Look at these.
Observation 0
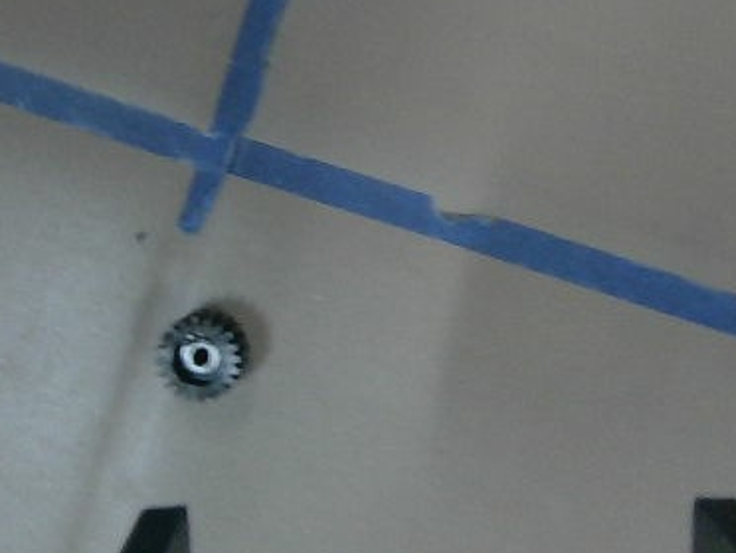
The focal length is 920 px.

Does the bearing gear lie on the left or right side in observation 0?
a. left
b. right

a

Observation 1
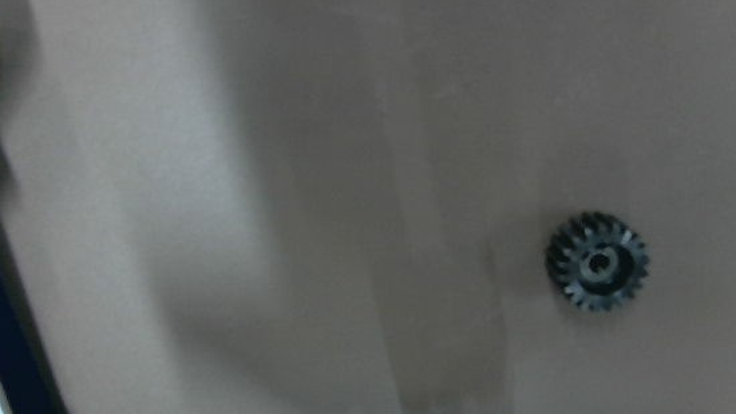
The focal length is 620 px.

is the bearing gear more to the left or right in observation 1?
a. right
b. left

a

